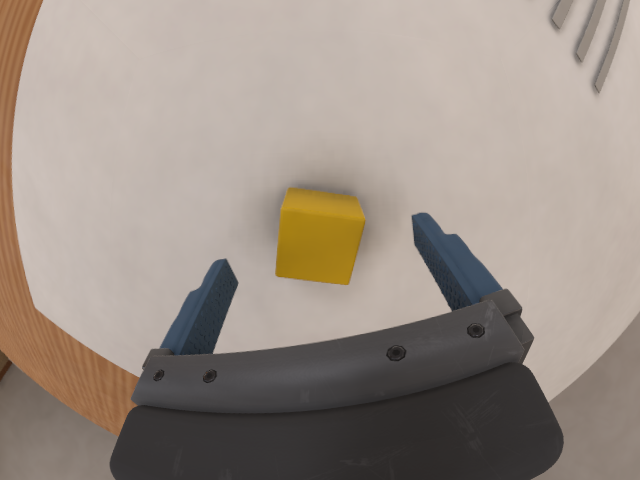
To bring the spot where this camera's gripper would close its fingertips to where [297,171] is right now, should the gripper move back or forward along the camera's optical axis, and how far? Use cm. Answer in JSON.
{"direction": "forward", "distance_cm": 2.5}

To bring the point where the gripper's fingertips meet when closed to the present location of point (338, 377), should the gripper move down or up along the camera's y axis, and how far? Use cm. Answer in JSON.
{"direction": "down", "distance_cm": 2.5}

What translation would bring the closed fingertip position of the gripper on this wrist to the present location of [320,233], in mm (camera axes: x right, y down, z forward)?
(1, -10, 3)

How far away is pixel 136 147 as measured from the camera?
0.164 m

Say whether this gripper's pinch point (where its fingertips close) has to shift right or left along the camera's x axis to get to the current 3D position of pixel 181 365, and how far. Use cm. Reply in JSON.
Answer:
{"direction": "left", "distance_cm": 4.2}

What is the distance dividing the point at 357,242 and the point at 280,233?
4.6 cm

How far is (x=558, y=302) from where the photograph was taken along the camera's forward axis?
0.255 metres

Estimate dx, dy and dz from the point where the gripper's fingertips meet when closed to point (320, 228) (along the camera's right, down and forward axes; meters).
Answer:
(0.001, -0.013, 0.001)

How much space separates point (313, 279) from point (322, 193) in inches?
2.29

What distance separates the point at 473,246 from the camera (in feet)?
0.687

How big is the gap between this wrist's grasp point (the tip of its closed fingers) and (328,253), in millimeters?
11

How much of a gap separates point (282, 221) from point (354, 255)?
49 mm

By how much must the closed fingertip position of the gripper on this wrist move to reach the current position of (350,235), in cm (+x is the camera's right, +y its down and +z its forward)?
(1.9, -0.9, 0.4)

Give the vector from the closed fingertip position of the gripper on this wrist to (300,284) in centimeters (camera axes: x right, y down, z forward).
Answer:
(-1.6, 3.1, 7.2)

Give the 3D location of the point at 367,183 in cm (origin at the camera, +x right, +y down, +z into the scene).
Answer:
(3.3, -4.0, 18.3)

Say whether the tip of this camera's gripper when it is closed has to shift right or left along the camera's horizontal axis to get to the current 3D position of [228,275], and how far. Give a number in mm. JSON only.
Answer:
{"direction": "left", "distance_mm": 54}

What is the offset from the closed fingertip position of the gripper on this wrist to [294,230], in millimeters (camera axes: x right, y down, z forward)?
(-14, -12, 2)

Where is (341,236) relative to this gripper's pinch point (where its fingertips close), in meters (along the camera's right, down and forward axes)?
(0.013, -0.009, 0.004)

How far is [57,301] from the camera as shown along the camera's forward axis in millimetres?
253

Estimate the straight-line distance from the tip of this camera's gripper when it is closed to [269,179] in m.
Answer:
0.066
